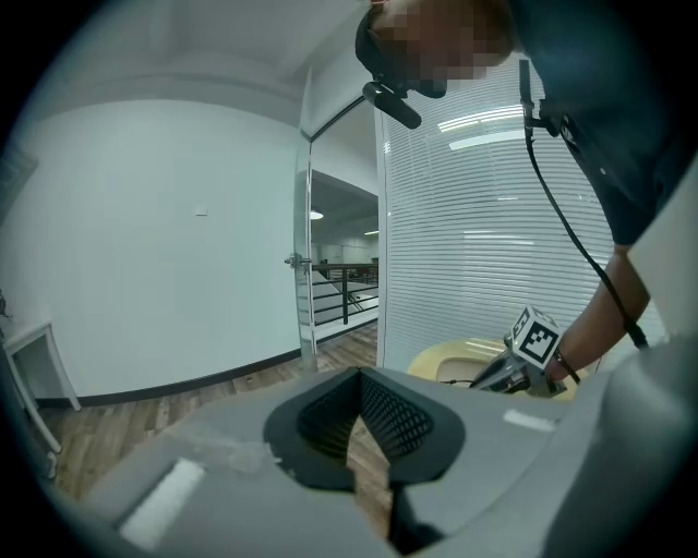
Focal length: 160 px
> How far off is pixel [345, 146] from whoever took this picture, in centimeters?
195.3 cm
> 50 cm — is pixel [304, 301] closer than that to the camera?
no
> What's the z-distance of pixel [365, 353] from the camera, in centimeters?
179.2 cm
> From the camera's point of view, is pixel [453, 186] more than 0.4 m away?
yes
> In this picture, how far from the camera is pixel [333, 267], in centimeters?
203.7 cm
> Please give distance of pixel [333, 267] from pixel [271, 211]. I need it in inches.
38.2 in
